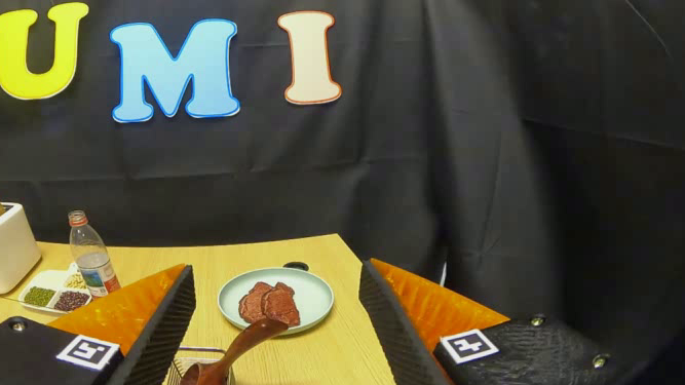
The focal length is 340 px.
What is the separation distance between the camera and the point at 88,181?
71.6 centimetres

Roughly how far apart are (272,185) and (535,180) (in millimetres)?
703

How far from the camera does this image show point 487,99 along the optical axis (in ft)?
2.670

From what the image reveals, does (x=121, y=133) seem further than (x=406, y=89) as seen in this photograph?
No

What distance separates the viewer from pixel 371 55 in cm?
89.2

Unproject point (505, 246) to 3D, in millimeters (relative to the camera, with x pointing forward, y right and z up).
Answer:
(834, 461, -192)

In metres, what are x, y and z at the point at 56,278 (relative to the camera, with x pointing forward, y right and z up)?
(0.475, -0.559, -0.251)

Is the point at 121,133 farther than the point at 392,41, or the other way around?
the point at 392,41

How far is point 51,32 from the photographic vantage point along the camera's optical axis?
53.3 cm

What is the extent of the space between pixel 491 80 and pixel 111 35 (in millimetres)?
1048

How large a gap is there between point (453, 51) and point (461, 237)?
0.603m

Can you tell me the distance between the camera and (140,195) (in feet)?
2.558

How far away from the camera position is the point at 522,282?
787 millimetres

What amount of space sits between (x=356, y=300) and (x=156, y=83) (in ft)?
2.454

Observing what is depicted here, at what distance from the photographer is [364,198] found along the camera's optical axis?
3.153ft

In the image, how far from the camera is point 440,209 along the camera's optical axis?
98.5 cm

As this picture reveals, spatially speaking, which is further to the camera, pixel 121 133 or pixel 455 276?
pixel 455 276

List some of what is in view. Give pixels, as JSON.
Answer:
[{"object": "wooden spoon", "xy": [229, 358]}]
